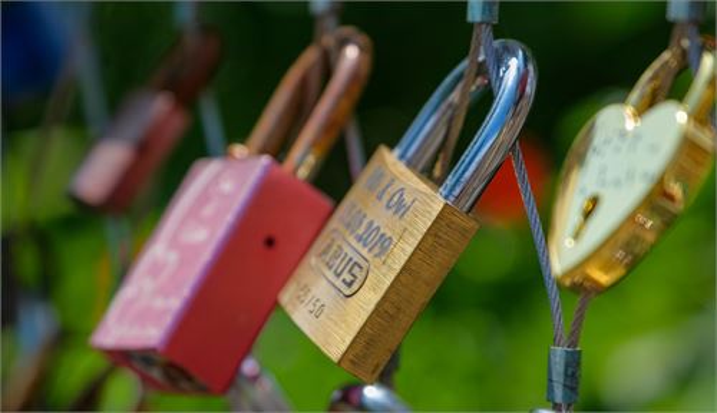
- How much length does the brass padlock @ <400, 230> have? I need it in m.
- about 0.068 meters
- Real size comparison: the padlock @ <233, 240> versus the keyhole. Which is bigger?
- the padlock
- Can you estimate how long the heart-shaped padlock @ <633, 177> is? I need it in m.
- about 0.053 meters
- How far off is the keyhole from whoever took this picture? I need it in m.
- about 0.491 meters
